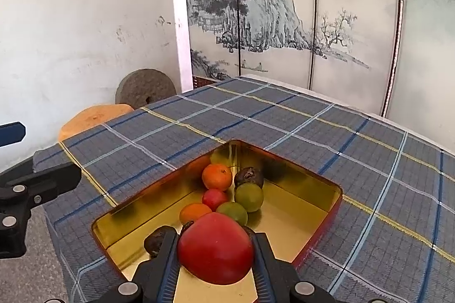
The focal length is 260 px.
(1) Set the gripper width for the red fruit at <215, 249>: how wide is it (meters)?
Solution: 0.03
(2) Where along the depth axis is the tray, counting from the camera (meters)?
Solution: 0.32
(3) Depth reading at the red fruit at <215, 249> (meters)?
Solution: 0.10
